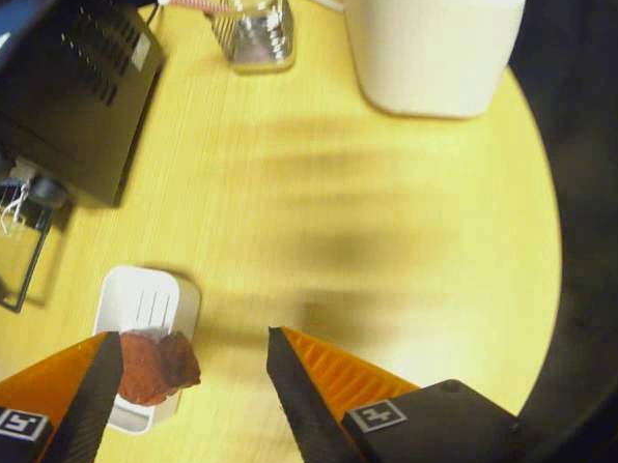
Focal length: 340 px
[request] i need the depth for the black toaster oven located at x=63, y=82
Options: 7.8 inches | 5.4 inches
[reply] 7.8 inches
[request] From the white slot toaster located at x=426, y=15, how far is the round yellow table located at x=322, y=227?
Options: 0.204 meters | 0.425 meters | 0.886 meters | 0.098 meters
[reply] 0.204 meters
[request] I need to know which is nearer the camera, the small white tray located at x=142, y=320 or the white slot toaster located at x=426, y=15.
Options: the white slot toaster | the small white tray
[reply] the white slot toaster
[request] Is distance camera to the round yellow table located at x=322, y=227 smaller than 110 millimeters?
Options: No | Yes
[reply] No
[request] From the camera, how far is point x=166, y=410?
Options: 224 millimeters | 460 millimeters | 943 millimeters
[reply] 224 millimeters
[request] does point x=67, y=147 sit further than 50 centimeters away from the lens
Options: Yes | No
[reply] No
